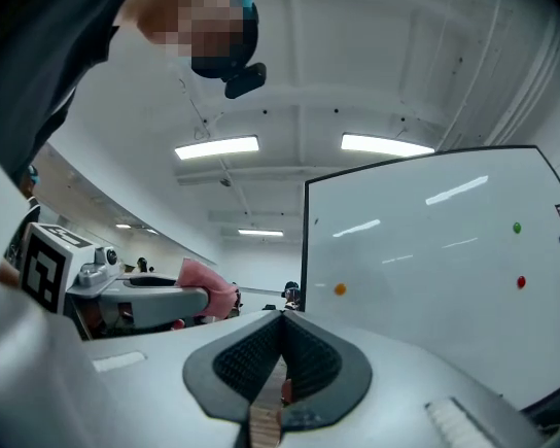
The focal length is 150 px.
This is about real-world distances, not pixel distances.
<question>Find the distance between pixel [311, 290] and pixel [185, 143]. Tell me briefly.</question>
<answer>Just about 3.30 metres.</answer>
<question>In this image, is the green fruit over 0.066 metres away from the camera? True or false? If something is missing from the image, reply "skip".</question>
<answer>skip</answer>
